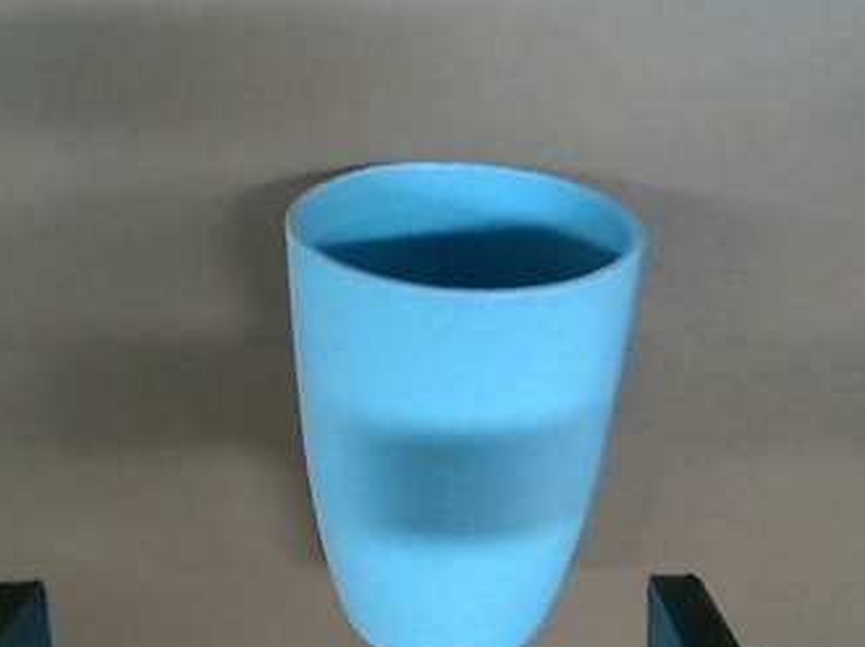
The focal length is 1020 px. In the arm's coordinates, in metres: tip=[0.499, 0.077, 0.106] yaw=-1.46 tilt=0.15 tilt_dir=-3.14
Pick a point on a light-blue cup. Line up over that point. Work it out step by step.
Light-blue cup: at (420, 485)
Spot straight below the gripper: (368, 439)
Gap right in the picture ≈ 0.011 m
Gap up in the picture ≈ -0.009 m
Picture right, in the arm's axes = (cos(yaw), sin(yaw)) = (cos(-1.46), sin(-1.46)) = (0.111, -0.994)
Picture up, in the arm's axes = (-sin(yaw), cos(yaw)) = (0.994, 0.111)
Move = gap right × picture right + gap up × picture up = 0.011 × (0.111, -0.994) + (-0.009) × (0.994, 0.111) = (-0.008, -0.012) m
Target = tip + move = (0.499, 0.077) + (-0.008, -0.012) = (0.491, 0.065) m
Distance to move = √((-0.008)² + (-0.012)²) = 0.014 m
Lined up already (within 0.02 m)? 0.014 < 0.02, so yes
